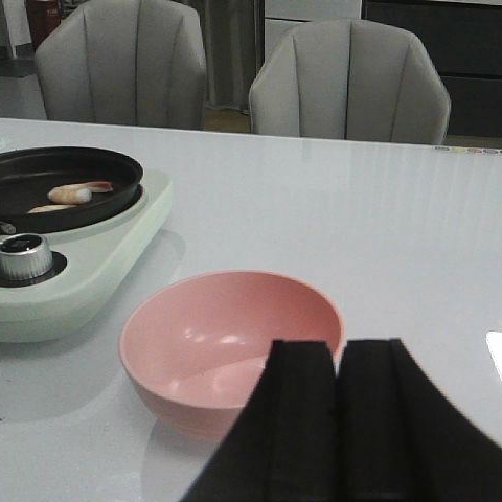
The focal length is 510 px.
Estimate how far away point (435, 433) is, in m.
0.08
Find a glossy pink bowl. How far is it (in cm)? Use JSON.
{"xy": [231, 346], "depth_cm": 36.6}
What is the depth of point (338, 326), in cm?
32.4
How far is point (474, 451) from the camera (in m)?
0.07
